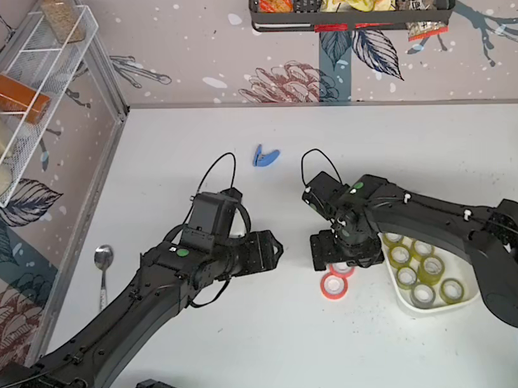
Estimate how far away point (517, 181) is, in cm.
107.4
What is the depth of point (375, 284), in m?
0.909
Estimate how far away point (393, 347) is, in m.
0.839
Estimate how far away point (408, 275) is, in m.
0.910
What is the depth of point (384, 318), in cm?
87.2
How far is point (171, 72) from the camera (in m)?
1.193
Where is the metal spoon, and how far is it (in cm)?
(104, 254), 93.3 cm
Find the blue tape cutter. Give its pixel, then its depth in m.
(261, 159), 1.094 m
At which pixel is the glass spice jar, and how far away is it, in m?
(65, 20), 0.867 m
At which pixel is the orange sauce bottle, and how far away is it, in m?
(0, 92), 0.723 m
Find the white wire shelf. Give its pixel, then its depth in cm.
(59, 34), 88.2 cm
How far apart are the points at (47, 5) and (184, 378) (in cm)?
71.1
